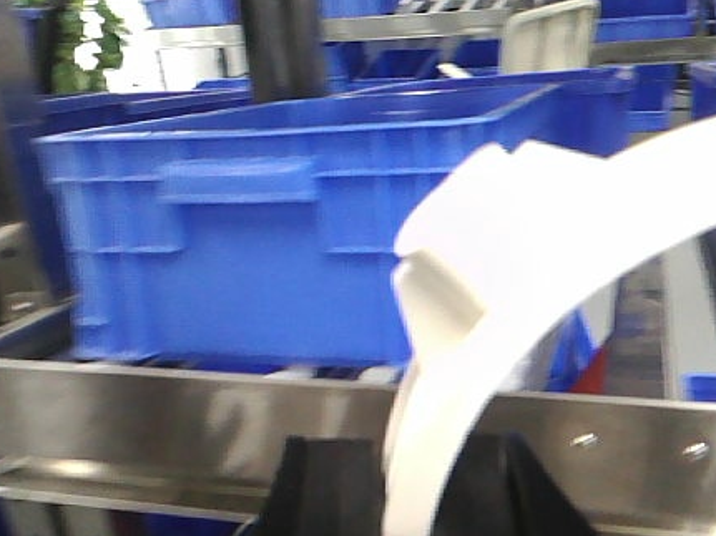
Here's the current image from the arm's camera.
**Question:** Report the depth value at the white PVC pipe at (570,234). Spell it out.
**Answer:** four inches

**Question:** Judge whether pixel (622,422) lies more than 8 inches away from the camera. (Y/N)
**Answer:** Y

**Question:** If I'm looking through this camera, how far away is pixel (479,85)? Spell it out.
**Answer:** thirty-six inches

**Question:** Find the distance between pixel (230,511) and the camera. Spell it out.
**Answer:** twenty-two inches

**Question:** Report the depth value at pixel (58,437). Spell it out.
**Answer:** twenty-four inches

